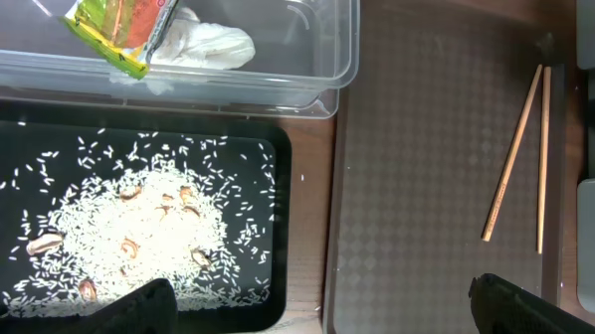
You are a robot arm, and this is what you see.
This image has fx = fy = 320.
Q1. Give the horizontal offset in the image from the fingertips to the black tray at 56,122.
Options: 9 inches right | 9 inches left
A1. 9 inches left

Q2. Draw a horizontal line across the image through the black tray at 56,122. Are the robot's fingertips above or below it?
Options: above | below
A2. below

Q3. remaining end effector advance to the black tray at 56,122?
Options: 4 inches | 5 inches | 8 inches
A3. 8 inches

